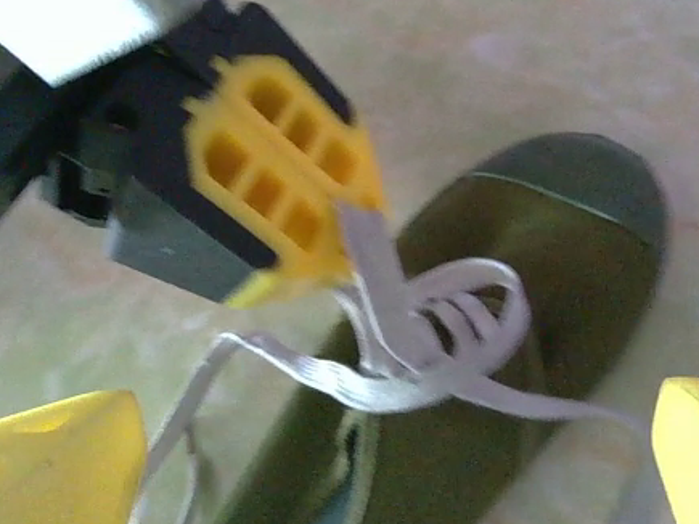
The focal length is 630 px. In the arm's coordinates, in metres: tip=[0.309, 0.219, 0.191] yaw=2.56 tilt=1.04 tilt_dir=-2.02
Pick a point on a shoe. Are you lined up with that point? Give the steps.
Shoe: at (560, 233)
Spot straight below the gripper: (495, 509)
Error right in the image ≈ 0.037 m
Error up in the image ≈ 0.095 m
Image right, in the arm's axes = (cos(yaw), sin(yaw)) = (cos(2.56), sin(2.56)) = (-0.836, 0.549)
Image up, in the arm's axes = (-sin(yaw), cos(yaw)) = (-0.549, -0.836)
Move = error right * image right + error up * image up = 0.037 * (-0.836, 0.549) + 0.095 * (-0.549, -0.836) = (-0.083, -0.059) m
Goal = tip + move = (0.309, 0.219) + (-0.083, -0.059) = (0.226, 0.160) m
Distance to move = sqrt((-0.083)^2 + (-0.059)^2) = 0.102 m
Lined up (within 0.02 m)? 0.102 >= 0.02, so no
